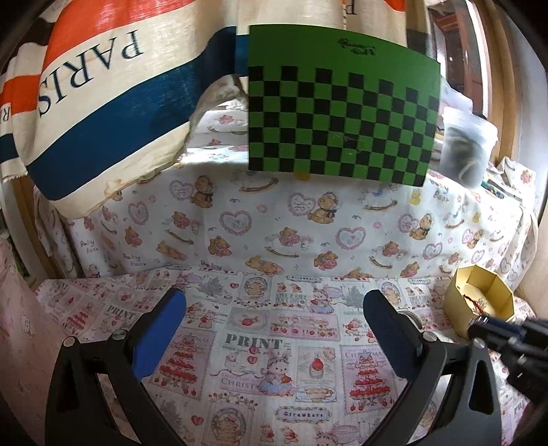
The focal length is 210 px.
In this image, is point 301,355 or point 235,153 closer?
point 301,355

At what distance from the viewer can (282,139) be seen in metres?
0.161

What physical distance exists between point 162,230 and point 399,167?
278 millimetres

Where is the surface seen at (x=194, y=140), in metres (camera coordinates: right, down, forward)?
(-0.119, -0.135, 0.283)

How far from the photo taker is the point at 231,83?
5.37 inches

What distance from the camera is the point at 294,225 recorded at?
0.746 ft

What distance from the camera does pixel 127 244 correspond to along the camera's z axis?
255 mm

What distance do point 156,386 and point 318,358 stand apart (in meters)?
0.153

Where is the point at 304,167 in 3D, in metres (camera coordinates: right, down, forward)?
(0.027, -0.053, 0.173)

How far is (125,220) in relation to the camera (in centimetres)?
23.7

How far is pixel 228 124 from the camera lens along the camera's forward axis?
0.907 feet

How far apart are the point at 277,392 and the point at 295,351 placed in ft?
0.147

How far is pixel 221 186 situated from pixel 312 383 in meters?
0.208

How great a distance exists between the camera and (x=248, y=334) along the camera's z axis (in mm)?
187

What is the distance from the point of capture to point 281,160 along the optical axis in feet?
0.562

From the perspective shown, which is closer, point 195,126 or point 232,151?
point 195,126

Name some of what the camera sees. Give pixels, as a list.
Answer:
- box (480,298)
- grey plastic container (466,148)
